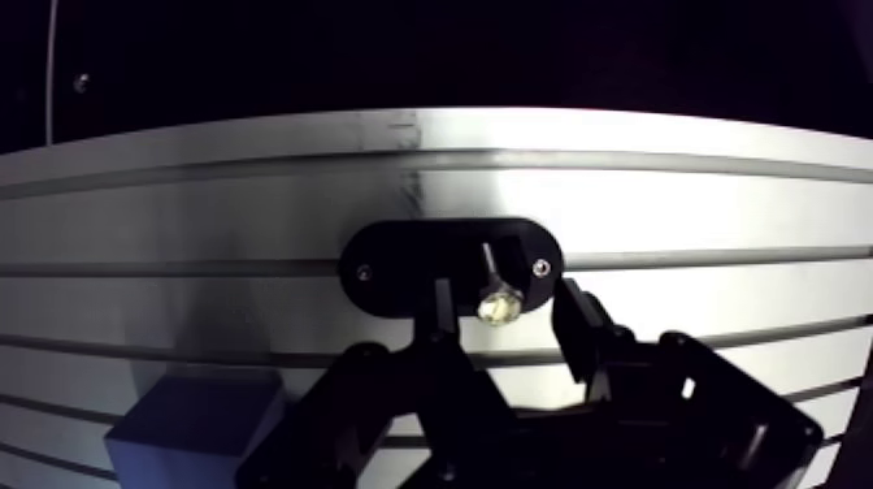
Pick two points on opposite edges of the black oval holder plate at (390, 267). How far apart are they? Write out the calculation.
Actual size ≈ 10.6 cm
Edges: (337, 272), (564, 263)
Size in the image = √((564 - 337)² + (272 - 263)²) = 227 px
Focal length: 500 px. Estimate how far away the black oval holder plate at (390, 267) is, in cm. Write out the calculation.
Distance = focal length × actual size / size in the image = 500 × 10.6 / 227 = 23.3 cm
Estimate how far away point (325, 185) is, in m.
0.230
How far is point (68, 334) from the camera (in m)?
0.251
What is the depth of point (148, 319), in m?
0.247
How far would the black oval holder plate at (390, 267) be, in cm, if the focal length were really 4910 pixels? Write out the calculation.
Distance = focal length × actual size / size in the image = 4910 × 10.6 / 227 = 229.3 cm
